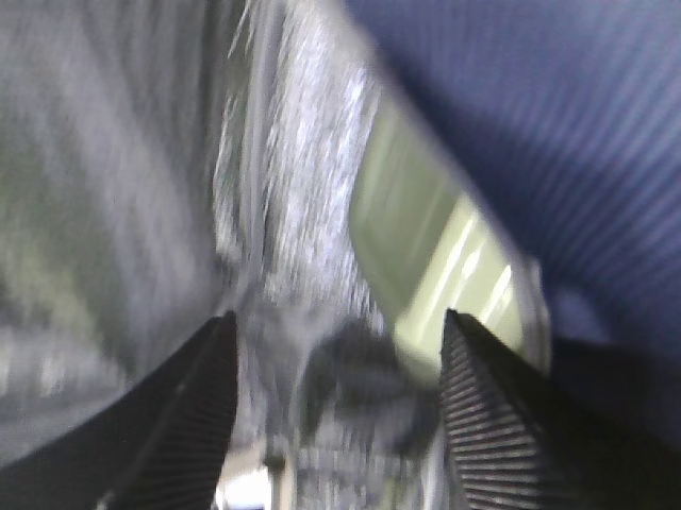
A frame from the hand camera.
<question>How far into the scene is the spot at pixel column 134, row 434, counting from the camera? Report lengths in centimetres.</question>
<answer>around 7.2 cm</answer>
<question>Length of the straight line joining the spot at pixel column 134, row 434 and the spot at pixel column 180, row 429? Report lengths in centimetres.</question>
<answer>around 0.8 cm</answer>
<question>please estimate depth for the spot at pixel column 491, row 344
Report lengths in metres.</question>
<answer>around 0.099 m</answer>
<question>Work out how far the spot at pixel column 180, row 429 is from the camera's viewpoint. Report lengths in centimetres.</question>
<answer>around 7.8 cm</answer>
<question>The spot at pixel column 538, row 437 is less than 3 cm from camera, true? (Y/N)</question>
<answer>N</answer>
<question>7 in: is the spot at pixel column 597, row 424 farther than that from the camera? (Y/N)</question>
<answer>N</answer>
